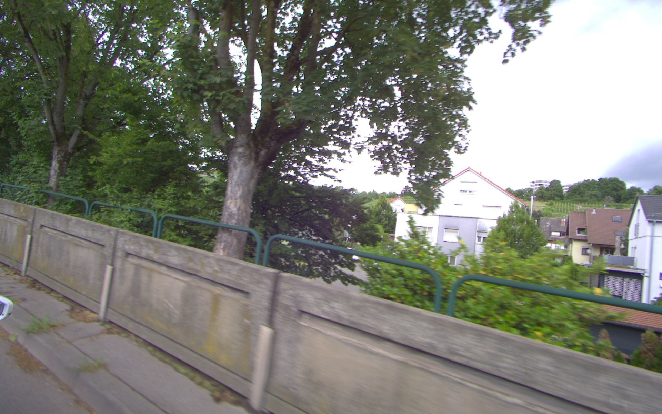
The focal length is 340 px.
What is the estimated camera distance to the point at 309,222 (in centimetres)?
969

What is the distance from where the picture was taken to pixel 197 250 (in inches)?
414

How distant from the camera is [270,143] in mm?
6647

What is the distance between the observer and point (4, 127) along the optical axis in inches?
577

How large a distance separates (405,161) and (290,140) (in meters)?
2.55

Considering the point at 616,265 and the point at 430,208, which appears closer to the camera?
the point at 430,208

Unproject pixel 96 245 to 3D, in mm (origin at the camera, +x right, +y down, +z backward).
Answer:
(-2457, 293, -3536)

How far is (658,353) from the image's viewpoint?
11551 millimetres

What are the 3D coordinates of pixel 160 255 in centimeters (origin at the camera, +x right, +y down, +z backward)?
(-412, 91, -816)

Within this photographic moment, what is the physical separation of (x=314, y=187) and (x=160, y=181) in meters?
4.32

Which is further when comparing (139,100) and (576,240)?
(576,240)

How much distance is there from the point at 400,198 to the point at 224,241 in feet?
223

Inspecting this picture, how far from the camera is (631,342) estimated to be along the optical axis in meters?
14.7

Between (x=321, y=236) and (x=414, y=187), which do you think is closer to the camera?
(x=414, y=187)

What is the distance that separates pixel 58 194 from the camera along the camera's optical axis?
9728 mm

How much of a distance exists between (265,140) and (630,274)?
29571mm

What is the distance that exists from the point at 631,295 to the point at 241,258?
98.3 ft

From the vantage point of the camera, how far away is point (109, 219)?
356 inches

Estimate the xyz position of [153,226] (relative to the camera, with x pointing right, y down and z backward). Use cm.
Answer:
(-433, 25, -824)

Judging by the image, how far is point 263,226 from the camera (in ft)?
29.4

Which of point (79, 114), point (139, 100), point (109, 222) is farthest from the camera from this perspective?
point (79, 114)

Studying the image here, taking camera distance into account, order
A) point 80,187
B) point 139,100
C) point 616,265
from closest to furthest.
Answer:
point 139,100 → point 80,187 → point 616,265

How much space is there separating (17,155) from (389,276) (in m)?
16.1
